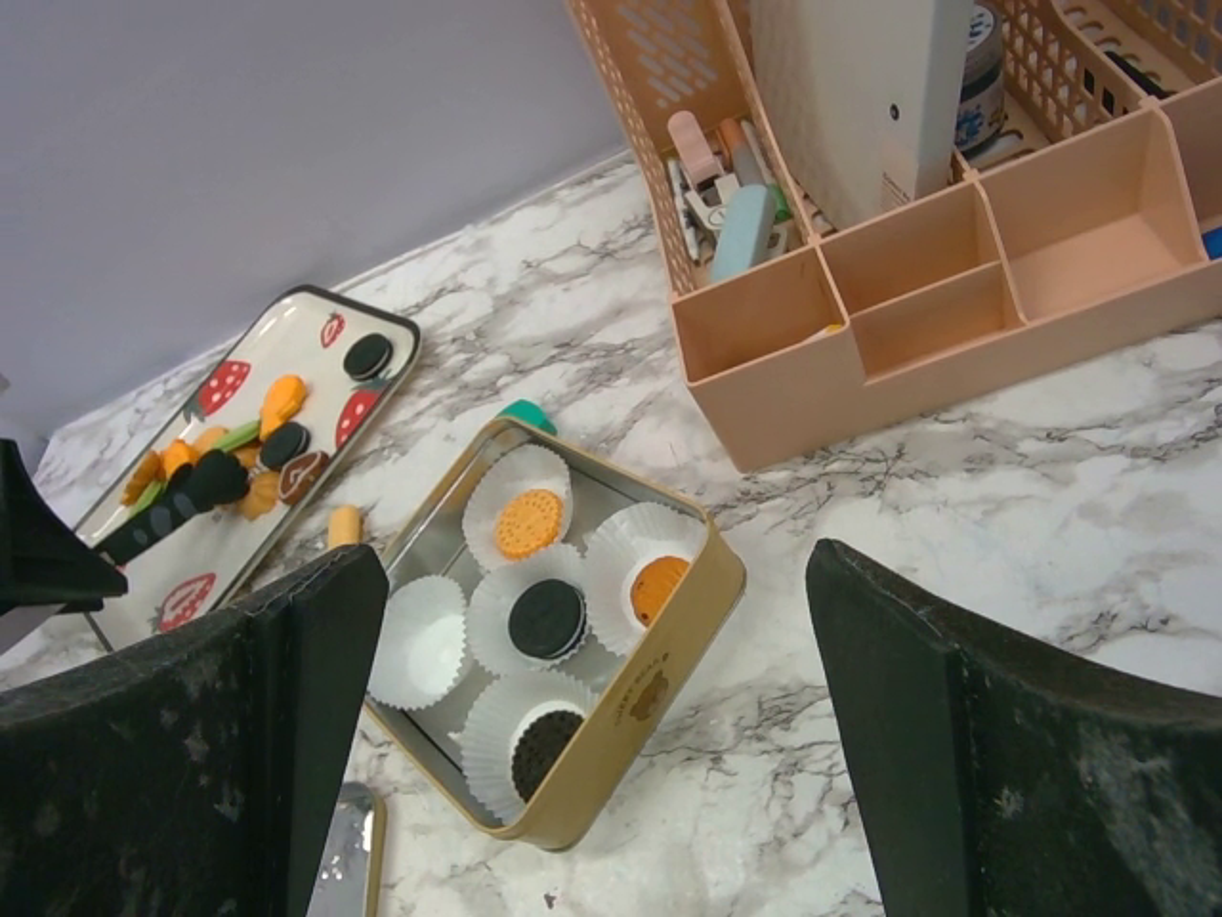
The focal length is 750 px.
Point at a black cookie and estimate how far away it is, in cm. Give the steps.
Location: (548, 734)
Opposite edges: (514, 785), (565, 711)
Size in the image = sqrt((565 - 514)**2 + (785 - 711)**2) = 90 px
True size ~ 4.5 cm
Depth = focal length * true size / size in the image = 750 * 4.5 / 90 = 37.5 cm
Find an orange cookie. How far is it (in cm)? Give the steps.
Location: (527, 526)
Opposite edges: (494, 540), (563, 505)
Size in the image = sqrt((563 - 494)**2 + (540 - 505)**2) = 77 px
True size ~ 5.0 cm
Depth = focal length * true size / size in the image = 750 * 5.0 / 77 = 48.7 cm
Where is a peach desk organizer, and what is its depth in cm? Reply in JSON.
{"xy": [1058, 256], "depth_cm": 39.4}
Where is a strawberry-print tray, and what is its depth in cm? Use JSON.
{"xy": [308, 329], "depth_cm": 73.6}
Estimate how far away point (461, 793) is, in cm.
35.8
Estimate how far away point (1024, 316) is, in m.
0.366
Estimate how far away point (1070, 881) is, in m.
0.065
